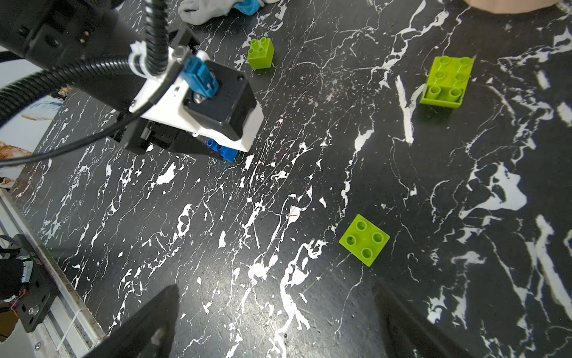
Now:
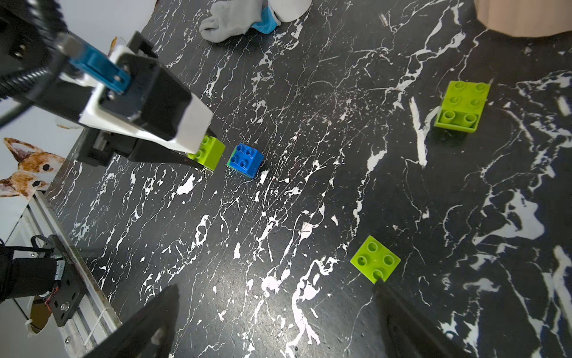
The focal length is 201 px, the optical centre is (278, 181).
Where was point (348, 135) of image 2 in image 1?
[335, 116]
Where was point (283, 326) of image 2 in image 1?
[271, 313]
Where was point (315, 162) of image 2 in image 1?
[302, 144]
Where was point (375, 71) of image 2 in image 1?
[360, 51]
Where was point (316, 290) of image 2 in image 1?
[305, 274]
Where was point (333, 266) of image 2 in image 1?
[322, 249]
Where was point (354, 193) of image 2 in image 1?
[342, 174]
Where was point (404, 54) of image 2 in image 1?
[389, 33]
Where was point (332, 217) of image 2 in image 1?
[320, 200]
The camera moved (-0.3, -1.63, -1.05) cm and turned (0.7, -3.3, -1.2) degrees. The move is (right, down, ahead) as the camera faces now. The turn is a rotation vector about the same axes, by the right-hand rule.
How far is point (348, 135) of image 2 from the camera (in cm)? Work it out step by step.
In image 1: (335, 116)
Lens distortion: small
Without the rotation = (335, 116) rotated by (-0.7, 3.3, 1.2) degrees = (349, 119)
Shift in y = 119 - 135 = -16 px
Pixels from centre = 119 - 181 = -62 px
Depth = (focal length × move down - pixels from centre × move ahead) / shift = (201 × (-1.63) - (-62) × (-1.05)) / (-16) = (-327.63 - 65.1) / (-16) = -392.73 / (-16) = 24.5 cm
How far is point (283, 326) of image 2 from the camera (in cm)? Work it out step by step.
In image 1: (271, 313)
Lens distortion: small, but non-square pixels can throw off triangulation
Estimated depth ≈ 22.2 cm
